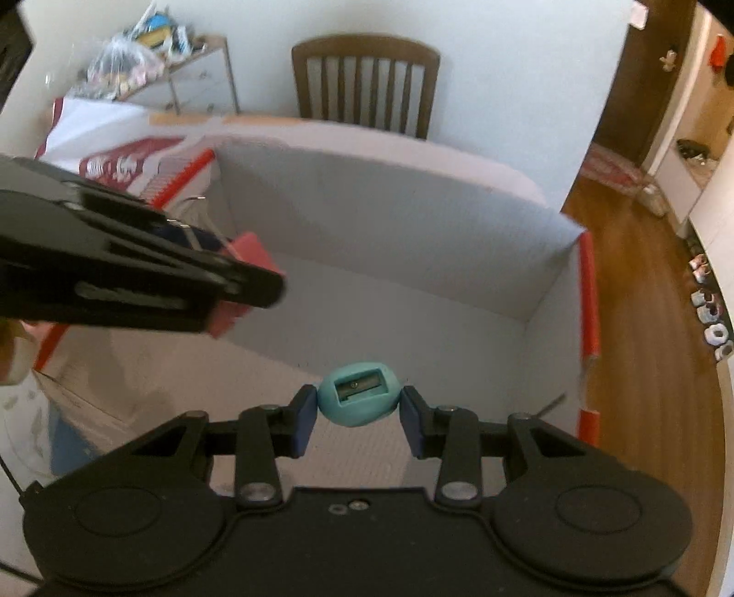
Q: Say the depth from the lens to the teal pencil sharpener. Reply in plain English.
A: From where the picture was taken, the teal pencil sharpener is about 4.9 inches away.
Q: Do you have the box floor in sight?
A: yes
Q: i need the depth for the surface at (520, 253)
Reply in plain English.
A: In this image, the depth of the surface at (520, 253) is roughly 8.7 inches.
